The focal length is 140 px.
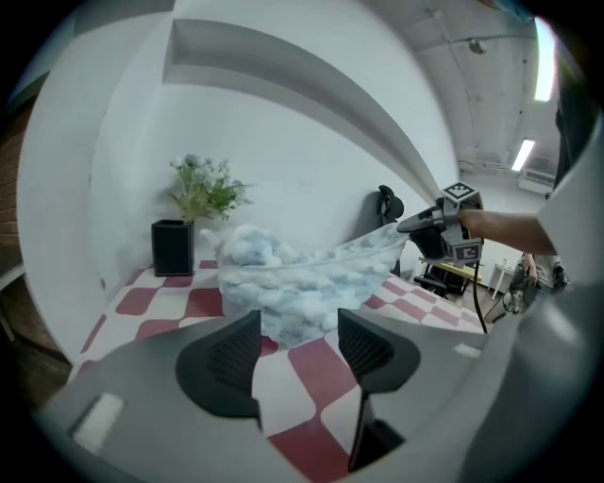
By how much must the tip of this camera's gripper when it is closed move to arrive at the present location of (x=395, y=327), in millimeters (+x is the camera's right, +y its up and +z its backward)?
(39, 10, 52)

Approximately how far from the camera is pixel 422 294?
37.0cm

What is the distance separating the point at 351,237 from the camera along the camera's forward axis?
0.775m

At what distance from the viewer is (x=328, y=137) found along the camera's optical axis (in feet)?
1.784

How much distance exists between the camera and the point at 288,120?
0.440 m

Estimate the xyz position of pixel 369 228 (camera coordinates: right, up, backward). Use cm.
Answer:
(42.2, 8.5, -85.1)

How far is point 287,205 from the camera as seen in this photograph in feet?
1.755

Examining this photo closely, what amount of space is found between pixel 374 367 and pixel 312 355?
0.481 feet

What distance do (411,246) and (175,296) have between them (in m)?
1.899

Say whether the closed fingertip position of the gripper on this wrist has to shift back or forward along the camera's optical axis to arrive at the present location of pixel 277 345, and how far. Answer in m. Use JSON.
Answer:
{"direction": "forward", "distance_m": 0.064}

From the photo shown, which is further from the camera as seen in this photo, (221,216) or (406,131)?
(406,131)

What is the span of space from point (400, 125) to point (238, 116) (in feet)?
2.565

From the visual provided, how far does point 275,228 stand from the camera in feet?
1.748

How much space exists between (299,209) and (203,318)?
480 mm

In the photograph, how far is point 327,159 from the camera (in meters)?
0.570

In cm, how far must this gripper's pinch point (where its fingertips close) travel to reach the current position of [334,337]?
14.3

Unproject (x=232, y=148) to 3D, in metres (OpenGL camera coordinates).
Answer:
(-0.225, 0.302, -0.384)

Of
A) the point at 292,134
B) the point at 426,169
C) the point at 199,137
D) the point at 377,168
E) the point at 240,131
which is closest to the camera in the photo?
the point at 199,137

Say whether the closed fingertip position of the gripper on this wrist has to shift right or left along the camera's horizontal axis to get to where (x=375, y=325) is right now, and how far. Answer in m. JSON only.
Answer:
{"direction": "right", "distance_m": 0.030}

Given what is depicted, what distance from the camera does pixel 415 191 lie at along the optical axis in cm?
114.1

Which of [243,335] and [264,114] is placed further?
[264,114]

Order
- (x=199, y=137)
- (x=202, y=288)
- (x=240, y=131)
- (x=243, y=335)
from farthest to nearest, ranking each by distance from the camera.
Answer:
(x=240, y=131) > (x=199, y=137) > (x=202, y=288) > (x=243, y=335)

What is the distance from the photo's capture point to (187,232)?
25.9 cm

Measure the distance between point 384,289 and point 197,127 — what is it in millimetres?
764

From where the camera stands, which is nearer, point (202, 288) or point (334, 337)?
point (334, 337)

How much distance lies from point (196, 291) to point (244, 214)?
0.293 metres

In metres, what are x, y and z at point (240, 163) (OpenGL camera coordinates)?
(-0.204, 0.257, -0.411)
